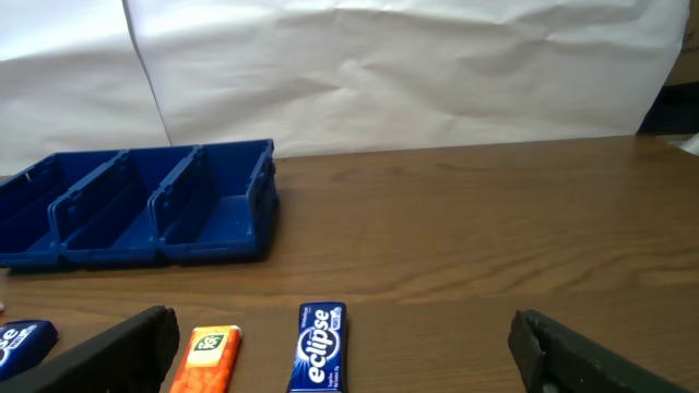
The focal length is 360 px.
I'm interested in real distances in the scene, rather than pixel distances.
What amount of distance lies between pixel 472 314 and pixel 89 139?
2.063ft

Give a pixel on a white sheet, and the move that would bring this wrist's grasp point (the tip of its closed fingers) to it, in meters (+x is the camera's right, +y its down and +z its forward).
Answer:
(382, 66), offset (0.051, -0.227, 0.425)

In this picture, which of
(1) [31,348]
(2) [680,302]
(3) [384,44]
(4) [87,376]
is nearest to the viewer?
(4) [87,376]

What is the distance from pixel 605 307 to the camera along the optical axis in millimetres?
298

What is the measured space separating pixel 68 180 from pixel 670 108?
3.228ft

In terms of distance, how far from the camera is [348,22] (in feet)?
1.621

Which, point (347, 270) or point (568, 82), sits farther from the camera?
point (568, 82)

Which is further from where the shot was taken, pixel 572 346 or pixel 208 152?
pixel 208 152

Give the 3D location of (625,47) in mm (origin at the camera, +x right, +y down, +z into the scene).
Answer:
(408, -224, 521)

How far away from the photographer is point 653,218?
39.7 cm

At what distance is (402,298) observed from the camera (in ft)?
1.048

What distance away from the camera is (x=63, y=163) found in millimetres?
453

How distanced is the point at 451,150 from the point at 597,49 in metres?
0.250

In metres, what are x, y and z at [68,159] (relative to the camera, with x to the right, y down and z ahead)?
(-0.357, -0.051, 0.453)

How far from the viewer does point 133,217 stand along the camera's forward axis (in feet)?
1.471

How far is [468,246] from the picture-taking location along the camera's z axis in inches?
14.82

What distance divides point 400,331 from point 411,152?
35.4 cm

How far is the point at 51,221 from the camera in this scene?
13.51 inches
